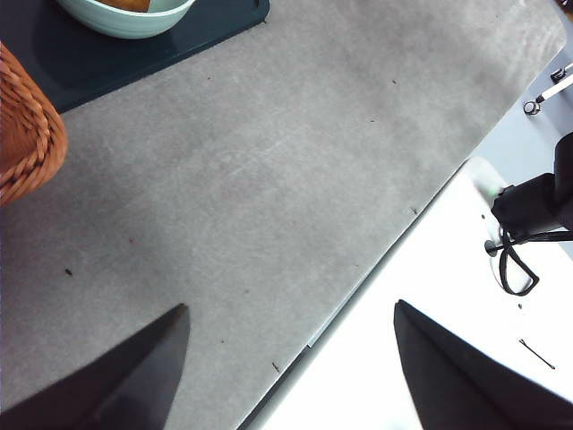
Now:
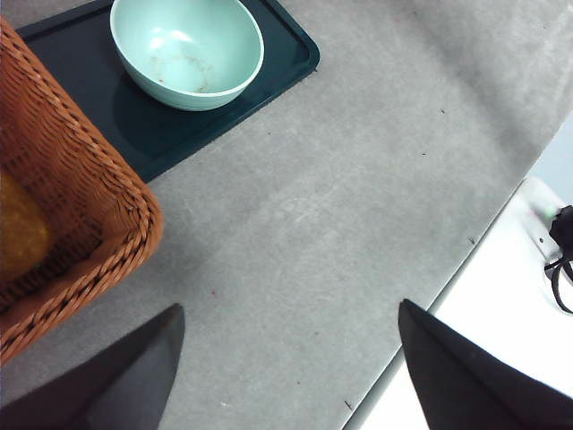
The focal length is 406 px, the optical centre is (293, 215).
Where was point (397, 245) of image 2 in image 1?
[339, 208]
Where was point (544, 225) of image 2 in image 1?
[487, 202]
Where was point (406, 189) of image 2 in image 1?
[352, 153]
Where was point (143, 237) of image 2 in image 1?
[40, 158]
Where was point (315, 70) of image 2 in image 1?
[264, 21]
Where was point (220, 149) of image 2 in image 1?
[151, 88]
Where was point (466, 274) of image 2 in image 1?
[406, 243]
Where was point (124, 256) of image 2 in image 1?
[14, 176]
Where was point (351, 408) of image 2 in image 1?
[279, 371]
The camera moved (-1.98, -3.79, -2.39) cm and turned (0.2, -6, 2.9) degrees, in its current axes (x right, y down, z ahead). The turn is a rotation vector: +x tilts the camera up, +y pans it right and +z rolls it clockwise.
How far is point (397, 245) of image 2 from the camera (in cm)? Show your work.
Match in image 1: (339, 208)
Lens distortion: small
Without the rotation = (339, 208) rotated by (-0.2, 6, -2.9) degrees = (382, 206)
Disparity in y = 206 − 245 = -39 px
Pixels from centre = 206 − 215 = -9 px
Depth = (focal length × move down − pixels from centre × move ahead) ÷ disparity = (406 × (-3.79) − (-9) × (-2.39)) ÷ (-39) = (-1538.74 − 21.51) ÷ (-39) = -1560.25 ÷ (-39) = 40.0 cm
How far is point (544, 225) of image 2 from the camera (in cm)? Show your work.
Match in image 1: (487, 202)
Lens distortion: small
Without the rotation = (487, 202) rotated by (-0.2, 6, -2.9) degrees = (541, 191)
Disparity in y = 191 − 225 = -34 px
Pixels from centre = 191 − 215 = -24 px
Depth = (focal length × move down − pixels from centre × move ahead) ÷ disparity = (406 × (-3.79) − (-24) × (-2.39)) ÷ (-34) = (-1538.74 − 57.36) ÷ (-34) = -1596.1 ÷ (-34) = 46.9 cm
